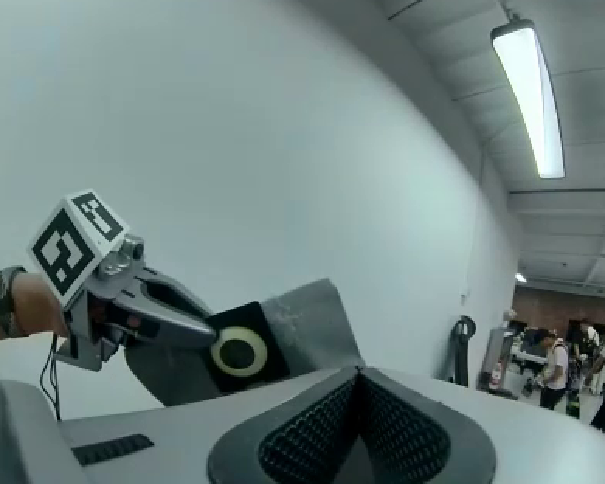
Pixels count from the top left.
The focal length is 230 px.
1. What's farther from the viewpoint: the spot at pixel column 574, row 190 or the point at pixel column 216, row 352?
The spot at pixel column 574, row 190 is deeper.
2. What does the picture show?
It shows a gripper with a marker cube beside a dark square bearing a pale ring, against a pale wall with people in the distance.
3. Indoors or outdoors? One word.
Indoors
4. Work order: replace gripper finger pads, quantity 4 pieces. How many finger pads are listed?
The work order lists 4 pieces.
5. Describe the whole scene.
A hand-held gripper with a black-and-white marker cube reaches in from the left, next to a dark square with a pale ring on a grey sheet. Behind it is a large plain pale wall. On the right, several people stand in the background of a room with bright ceiling lights.
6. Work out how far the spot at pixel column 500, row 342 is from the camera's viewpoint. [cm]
171.3 cm or so.
